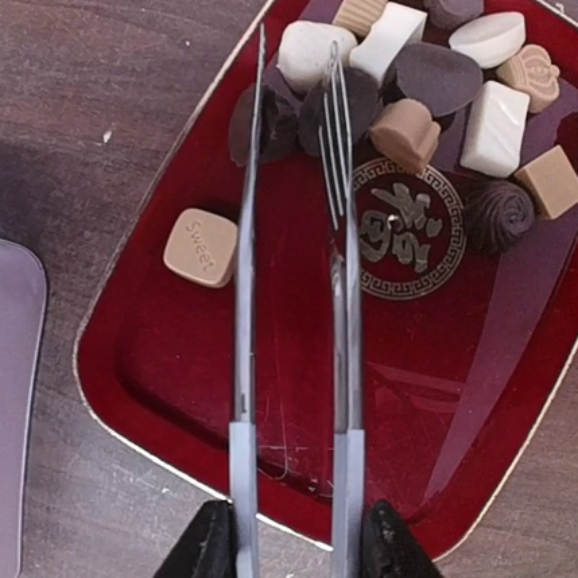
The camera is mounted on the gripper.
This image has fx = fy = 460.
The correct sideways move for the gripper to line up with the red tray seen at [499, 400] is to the right.
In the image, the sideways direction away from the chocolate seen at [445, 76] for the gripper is left.
